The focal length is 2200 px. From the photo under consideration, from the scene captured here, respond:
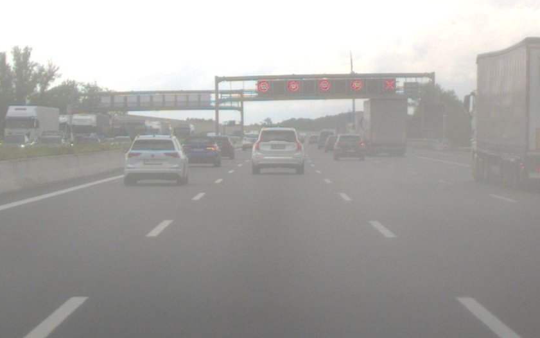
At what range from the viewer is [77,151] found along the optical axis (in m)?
68.9

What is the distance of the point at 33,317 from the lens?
17.8 meters

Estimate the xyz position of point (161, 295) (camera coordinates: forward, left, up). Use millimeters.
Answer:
(20126, 994, -1147)

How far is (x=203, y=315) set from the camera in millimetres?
17958

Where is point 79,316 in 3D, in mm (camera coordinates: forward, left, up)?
(17842, 1541, -1187)

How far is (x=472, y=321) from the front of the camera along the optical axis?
17.6 metres

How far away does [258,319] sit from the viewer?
58.5 ft

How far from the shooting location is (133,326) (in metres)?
17.1

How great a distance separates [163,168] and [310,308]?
4237 cm

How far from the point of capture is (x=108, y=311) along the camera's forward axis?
18797 millimetres

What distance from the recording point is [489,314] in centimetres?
1839

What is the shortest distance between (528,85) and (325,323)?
3892cm

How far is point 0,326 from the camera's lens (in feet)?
56.1

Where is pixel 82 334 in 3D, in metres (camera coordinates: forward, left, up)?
(16.74, 1.43, -1.25)
